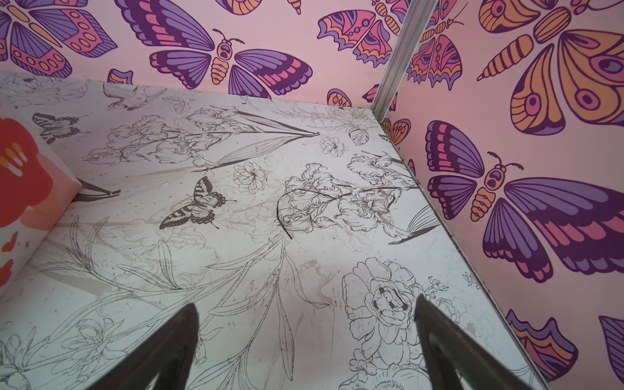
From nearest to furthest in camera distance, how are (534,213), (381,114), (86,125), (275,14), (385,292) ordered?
(385,292) → (534,213) → (86,125) → (275,14) → (381,114)

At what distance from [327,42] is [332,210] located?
1.225 ft

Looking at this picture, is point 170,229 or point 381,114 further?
point 381,114

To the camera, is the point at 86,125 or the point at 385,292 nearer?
the point at 385,292

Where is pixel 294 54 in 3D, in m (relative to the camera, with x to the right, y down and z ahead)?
(-0.026, -0.286, 0.495)

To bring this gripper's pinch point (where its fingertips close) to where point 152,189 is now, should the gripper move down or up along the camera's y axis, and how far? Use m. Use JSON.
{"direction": "up", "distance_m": 0.051}

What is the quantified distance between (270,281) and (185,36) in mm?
476

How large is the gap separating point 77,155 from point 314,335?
15.26 inches

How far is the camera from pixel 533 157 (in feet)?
0.930

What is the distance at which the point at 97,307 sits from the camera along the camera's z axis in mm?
202

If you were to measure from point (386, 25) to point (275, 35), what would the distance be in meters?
0.246

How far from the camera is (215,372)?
0.188 m

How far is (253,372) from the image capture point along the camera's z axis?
0.192m

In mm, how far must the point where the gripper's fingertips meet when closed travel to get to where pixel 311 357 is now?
148

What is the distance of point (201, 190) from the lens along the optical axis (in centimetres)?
30.9

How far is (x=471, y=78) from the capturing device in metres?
0.366

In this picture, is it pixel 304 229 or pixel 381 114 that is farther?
pixel 381 114

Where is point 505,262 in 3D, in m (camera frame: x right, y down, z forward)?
(0.286, 0.097, 0.314)

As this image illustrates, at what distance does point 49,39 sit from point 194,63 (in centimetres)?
24.7

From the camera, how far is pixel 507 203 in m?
0.312

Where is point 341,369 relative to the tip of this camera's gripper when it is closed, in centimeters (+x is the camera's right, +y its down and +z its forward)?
(3.4, 10.6, 11.1)

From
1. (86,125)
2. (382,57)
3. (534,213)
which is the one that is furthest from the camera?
(382,57)

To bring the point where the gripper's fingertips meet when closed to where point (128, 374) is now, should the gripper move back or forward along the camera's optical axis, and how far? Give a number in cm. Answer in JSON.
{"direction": "back", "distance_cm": 3.4}

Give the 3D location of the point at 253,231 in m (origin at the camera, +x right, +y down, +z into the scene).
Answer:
(-0.067, 0.050, 0.282)

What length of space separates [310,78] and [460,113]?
0.327 metres

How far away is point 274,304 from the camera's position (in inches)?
9.08

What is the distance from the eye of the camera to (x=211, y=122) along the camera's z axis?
1.361 ft
